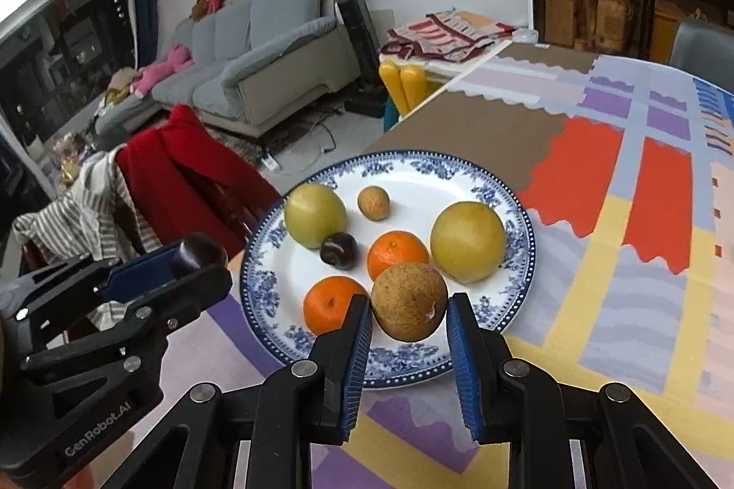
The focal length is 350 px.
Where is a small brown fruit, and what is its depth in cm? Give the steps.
Location: (373, 202)
Endpoints: (373, 185), (373, 221)
Size in the image = 221 - 185 = 36 px
Real size: about 2.8 cm
Depth = focal length * real size / size in the image = 350 * 2.8 / 36 = 27.2 cm
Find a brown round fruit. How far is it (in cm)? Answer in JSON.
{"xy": [408, 302], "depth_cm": 11.0}
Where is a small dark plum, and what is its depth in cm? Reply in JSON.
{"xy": [340, 250], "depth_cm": 23.3}
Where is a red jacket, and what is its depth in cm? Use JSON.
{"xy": [192, 167], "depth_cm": 38.9}
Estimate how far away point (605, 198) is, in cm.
26.0
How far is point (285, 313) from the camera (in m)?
0.216
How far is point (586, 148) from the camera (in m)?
0.312
